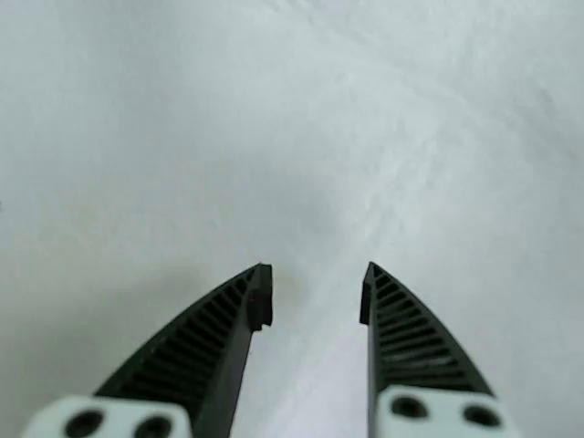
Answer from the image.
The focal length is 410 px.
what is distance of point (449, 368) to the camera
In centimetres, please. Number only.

8.6

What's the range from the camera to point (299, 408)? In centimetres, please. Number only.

15.0

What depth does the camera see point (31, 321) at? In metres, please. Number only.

0.159

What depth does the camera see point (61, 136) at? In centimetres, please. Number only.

16.6

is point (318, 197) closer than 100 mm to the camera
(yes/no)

No.

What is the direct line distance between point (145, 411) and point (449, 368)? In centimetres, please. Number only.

6.0

